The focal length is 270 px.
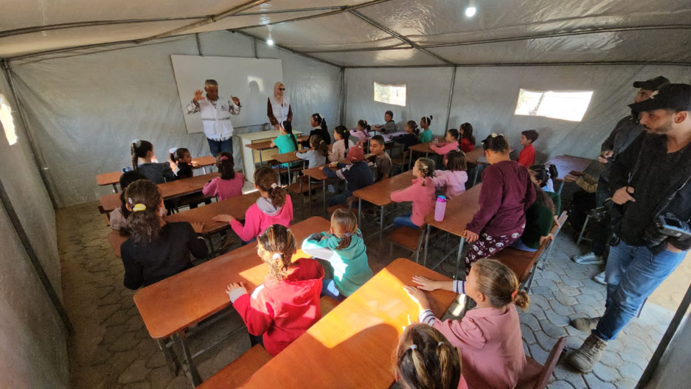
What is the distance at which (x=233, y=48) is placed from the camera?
5.74 metres

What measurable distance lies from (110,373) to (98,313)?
76 centimetres

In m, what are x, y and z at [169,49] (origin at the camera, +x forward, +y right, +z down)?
(5.00, -3.23, -2.66)

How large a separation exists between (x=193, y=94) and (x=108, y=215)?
3.34m

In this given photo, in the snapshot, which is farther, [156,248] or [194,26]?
[194,26]

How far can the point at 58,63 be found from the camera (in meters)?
4.13

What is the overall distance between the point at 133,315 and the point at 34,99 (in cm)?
411

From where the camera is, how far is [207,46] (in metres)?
5.42

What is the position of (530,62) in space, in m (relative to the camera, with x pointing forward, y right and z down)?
(4.70, 3.19, -2.28)

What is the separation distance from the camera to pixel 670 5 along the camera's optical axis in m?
2.21

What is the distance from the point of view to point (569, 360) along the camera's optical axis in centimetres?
198

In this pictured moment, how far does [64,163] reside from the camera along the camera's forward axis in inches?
176

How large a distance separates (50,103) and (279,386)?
5.75 m

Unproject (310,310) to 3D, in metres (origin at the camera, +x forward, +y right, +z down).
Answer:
(1.41, -0.18, 0.60)

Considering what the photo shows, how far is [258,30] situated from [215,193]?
3902mm

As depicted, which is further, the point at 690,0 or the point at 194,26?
the point at 194,26

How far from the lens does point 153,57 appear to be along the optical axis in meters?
4.88

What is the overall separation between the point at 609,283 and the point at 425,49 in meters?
4.32

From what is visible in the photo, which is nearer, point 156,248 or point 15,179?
point 156,248

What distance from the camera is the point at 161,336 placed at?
1.26 meters

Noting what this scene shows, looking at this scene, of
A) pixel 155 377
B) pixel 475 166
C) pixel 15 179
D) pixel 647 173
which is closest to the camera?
pixel 647 173

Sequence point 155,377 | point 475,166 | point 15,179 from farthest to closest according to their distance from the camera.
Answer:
point 475,166, point 15,179, point 155,377

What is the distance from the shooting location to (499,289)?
44.9 inches
